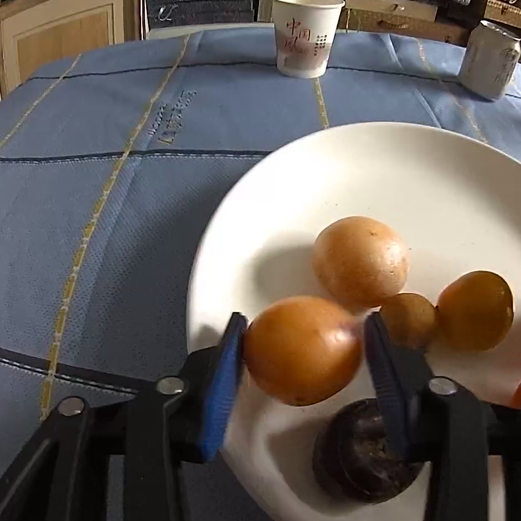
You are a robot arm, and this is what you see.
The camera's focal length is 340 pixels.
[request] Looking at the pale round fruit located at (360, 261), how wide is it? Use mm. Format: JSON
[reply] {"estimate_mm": 42}
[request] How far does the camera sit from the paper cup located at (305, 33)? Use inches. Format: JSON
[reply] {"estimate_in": 11.0}
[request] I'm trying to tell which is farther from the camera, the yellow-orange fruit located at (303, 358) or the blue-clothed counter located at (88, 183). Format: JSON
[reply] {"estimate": "blue-clothed counter"}
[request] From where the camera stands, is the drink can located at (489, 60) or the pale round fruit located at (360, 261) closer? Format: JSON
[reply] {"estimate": "pale round fruit"}
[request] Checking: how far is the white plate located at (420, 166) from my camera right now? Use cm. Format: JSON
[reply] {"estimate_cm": 21.8}
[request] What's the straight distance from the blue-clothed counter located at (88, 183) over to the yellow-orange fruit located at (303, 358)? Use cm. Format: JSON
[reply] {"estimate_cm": 20.2}
